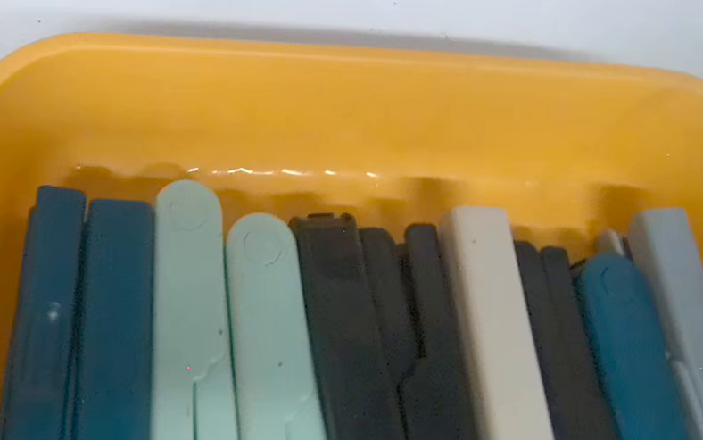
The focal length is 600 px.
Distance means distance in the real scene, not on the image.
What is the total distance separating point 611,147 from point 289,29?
174 mm

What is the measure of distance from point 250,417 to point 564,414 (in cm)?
12.9

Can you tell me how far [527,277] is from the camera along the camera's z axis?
0.971ft

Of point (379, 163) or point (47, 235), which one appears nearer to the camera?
point (47, 235)

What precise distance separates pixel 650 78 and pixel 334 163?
5.51 inches

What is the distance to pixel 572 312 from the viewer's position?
30.3cm

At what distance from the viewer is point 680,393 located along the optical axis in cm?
30.1

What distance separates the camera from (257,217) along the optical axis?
0.263m

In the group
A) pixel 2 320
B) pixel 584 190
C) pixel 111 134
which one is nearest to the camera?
pixel 2 320

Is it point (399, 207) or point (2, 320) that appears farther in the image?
point (399, 207)

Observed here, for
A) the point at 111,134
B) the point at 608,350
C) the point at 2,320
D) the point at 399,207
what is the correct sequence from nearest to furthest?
the point at 2,320 → the point at 111,134 → the point at 608,350 → the point at 399,207

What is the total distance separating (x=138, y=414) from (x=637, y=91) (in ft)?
0.834

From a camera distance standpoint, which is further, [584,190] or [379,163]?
[584,190]

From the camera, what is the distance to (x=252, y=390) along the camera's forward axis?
233 mm

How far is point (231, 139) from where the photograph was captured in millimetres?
282

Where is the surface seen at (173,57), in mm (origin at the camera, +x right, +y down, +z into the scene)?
(-72, -62, 234)

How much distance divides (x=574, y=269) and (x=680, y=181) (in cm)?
7.1

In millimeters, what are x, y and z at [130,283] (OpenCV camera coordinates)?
(-88, 24, 226)

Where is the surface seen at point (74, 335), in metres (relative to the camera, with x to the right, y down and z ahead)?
(-0.106, 0.042, 0.212)

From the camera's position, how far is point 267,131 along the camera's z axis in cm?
28.3

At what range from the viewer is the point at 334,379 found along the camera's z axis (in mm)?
241

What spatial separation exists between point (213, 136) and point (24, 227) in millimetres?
95

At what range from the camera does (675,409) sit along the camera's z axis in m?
0.297
